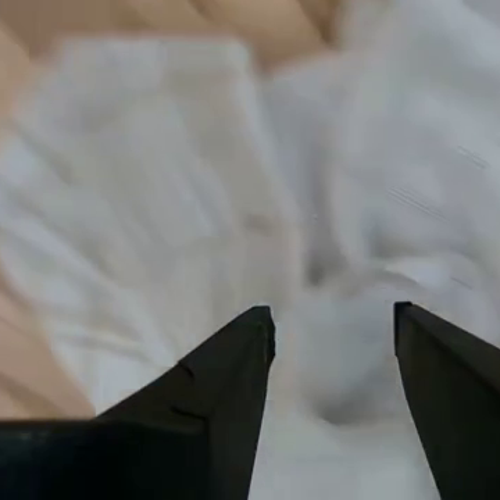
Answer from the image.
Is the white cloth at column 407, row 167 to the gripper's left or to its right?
right

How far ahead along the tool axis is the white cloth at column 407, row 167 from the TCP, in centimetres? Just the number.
6.6

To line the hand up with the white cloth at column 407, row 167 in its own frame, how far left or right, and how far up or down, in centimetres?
right: 3.1, up: 2.5

